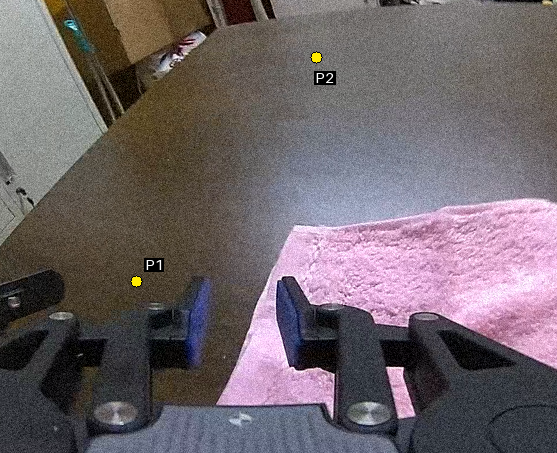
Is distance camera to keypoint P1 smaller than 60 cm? yes
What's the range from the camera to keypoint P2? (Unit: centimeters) Roughly 44.1 cm from the viewpoint.
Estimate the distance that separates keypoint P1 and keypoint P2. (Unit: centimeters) About 31.4 cm, straight-line.
